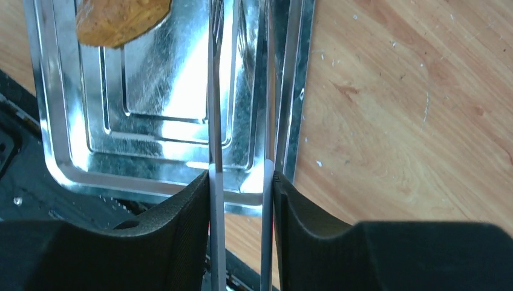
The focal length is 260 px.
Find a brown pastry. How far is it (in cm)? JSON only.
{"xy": [112, 20], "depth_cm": 21.7}
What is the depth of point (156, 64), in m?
0.243
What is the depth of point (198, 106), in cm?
24.8
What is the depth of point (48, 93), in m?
0.256
